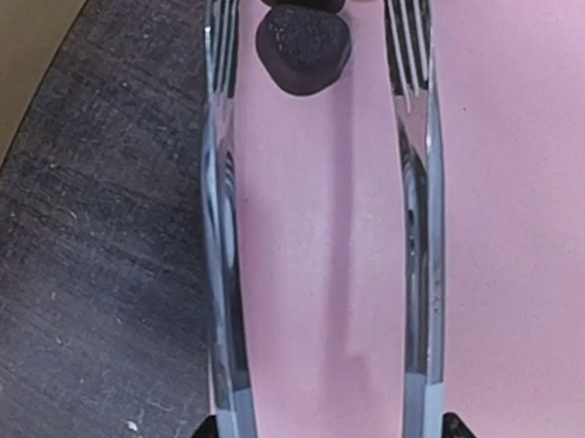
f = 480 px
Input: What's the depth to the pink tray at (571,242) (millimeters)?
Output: approx. 159 mm
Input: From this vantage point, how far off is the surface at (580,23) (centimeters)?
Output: approx. 16.3 cm
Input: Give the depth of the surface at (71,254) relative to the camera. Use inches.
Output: approx. 6.2 in
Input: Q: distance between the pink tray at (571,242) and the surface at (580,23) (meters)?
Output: approx. 0.093 m
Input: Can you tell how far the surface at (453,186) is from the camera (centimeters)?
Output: approx. 15.9 cm
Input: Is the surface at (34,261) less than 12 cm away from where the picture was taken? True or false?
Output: false
